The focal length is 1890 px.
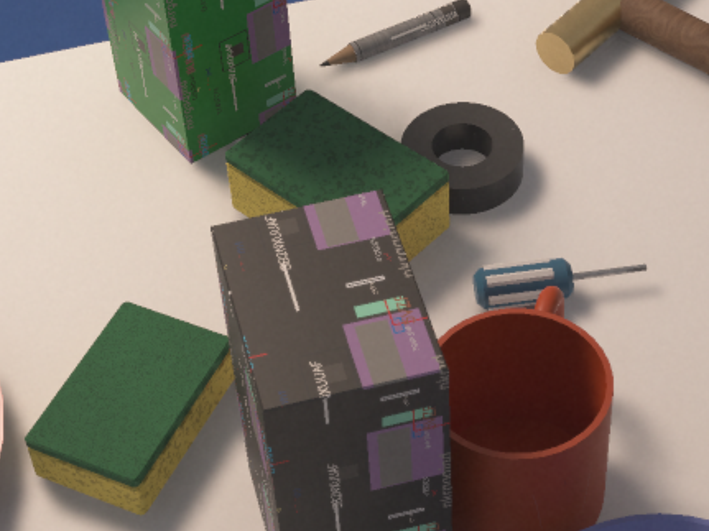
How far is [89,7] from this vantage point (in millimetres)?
2434

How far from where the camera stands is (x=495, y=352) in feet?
2.796

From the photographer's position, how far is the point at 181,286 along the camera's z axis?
3.148 ft

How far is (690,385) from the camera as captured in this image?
90.1 centimetres

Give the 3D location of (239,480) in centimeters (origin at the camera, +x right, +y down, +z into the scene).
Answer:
(-5.3, 10.0, 87.7)

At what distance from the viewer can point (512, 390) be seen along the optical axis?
2.867 ft

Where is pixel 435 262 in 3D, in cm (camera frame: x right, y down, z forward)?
(4.1, -0.2, 96.2)

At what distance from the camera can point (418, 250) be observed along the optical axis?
0.962m

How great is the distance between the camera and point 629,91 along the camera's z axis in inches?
40.90

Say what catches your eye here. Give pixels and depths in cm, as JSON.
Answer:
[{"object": "sponge", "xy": [336, 166], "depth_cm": 95.4}, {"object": "screwdriver", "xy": [530, 280], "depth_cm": 92.5}]

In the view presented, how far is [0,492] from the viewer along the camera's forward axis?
2.887ft
